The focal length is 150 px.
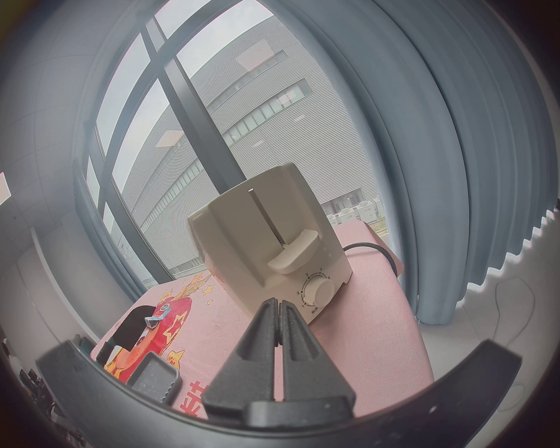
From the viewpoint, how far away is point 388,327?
0.10 meters

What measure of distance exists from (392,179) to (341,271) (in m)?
0.36

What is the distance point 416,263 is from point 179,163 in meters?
1.22

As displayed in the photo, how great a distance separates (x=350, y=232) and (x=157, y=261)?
1.86 m

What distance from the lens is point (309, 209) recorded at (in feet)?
0.48

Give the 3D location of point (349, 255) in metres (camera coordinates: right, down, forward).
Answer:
(0.106, 0.049, 0.219)

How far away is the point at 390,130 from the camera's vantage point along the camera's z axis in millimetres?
295

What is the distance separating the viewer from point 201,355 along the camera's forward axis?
165 millimetres

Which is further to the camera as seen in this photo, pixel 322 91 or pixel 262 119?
pixel 262 119

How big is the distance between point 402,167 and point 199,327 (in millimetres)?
602

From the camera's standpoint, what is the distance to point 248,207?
0.12 m

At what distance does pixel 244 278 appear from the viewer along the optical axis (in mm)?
119

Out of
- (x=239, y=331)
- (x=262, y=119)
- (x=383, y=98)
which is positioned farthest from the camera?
(x=262, y=119)

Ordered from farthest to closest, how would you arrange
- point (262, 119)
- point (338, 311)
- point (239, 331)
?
point (262, 119), point (239, 331), point (338, 311)

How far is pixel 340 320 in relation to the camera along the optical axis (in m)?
0.14

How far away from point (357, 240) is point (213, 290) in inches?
13.41

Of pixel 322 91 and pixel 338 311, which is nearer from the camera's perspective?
pixel 338 311

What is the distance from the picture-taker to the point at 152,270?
1.31 m

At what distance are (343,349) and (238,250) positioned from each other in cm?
12.9

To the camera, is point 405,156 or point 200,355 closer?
point 200,355

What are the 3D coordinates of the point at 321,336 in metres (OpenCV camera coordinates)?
(0.042, 0.113, 0.130)

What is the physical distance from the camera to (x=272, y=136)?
1.770ft

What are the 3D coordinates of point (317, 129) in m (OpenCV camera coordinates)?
(0.135, -0.342, 0.492)
